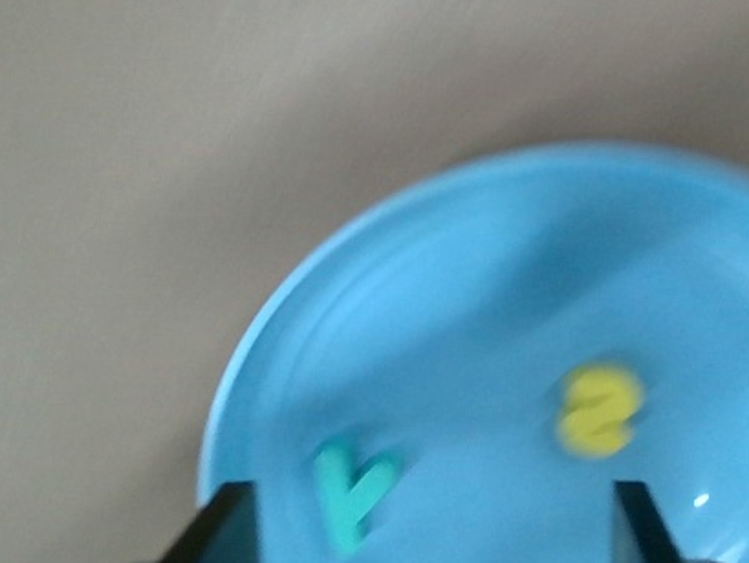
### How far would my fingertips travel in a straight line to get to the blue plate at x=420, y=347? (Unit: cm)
4.8 centimeters

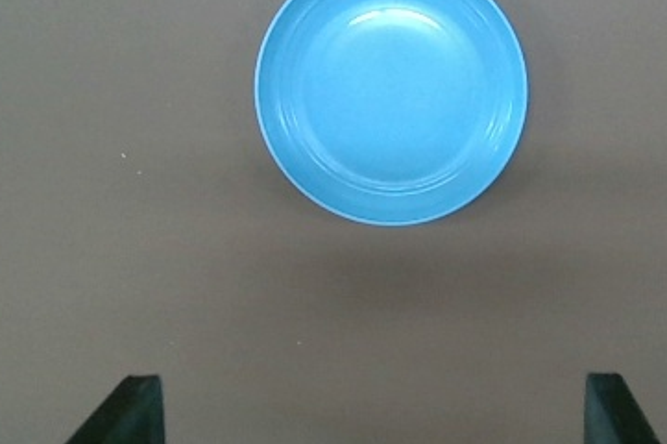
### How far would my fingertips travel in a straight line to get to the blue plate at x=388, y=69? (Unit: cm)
38.6 centimeters

